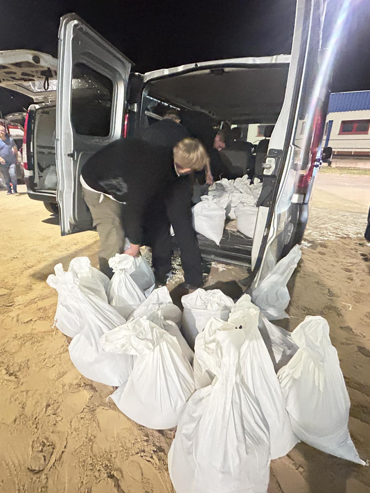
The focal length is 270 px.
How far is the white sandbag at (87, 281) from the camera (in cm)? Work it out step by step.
Edges: (70, 262), (107, 300)
Real size ≈ 37.3 cm
Apparent size = √((107 - 70)² + (300 - 262)²) = 53 px
Distance from the camera = focal length · real size / apparent size = 270 · 37.3 / 53 = 190.0 cm
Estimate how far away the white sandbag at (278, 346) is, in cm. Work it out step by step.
Edges: (260, 313), (281, 367)
Real size ≈ 31.8 cm
Apparent size = √((281 - 260)² + (367 - 313)²) = 58 px
Distance from the camera = focal length · real size / apparent size = 270 · 31.8 / 58 = 148.0 cm
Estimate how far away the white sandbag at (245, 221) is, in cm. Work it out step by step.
Edges: (249, 205), (249, 237)
Real size ≈ 34.1 cm
Apparent size = 237 - 205 = 32 px
Distance from the camera = focal length · real size / apparent size = 270 · 34.1 / 32 = 287.7 cm
